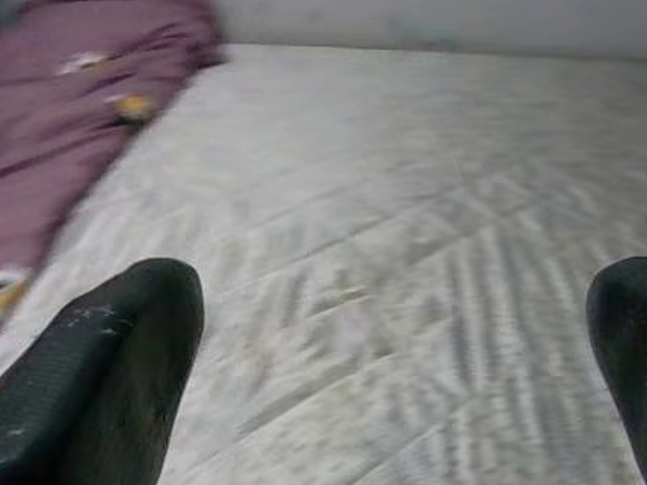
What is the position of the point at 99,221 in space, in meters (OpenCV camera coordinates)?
(-0.298, -0.027, 0.837)

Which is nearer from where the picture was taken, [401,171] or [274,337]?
[274,337]

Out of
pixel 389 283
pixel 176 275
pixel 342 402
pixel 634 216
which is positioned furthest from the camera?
pixel 634 216

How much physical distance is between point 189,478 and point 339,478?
12.4 cm

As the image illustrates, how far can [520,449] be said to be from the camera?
0.53 m

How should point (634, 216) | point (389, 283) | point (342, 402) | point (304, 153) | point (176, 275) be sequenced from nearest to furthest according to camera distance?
1. point (176, 275)
2. point (342, 402)
3. point (389, 283)
4. point (634, 216)
5. point (304, 153)

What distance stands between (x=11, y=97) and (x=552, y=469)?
1018 mm

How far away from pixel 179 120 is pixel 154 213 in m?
0.29

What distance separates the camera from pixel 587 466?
20.10 inches

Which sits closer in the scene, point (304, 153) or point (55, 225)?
point (55, 225)

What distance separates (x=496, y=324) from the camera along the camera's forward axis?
0.66 metres

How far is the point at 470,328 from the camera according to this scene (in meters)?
0.65

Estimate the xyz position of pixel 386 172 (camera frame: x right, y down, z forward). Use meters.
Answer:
(0.094, -0.103, 0.927)

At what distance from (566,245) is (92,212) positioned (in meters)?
0.63

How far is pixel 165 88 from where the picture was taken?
1148mm

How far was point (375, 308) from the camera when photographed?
2.236ft

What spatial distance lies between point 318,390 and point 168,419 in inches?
20.04

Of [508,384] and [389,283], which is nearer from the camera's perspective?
[508,384]

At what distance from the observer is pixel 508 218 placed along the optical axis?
82.5 centimetres

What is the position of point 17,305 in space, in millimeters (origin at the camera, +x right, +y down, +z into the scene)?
(-337, 71, 697)

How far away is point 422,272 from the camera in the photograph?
73.1cm

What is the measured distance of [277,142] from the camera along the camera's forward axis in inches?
39.67

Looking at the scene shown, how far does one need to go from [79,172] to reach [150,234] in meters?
0.18
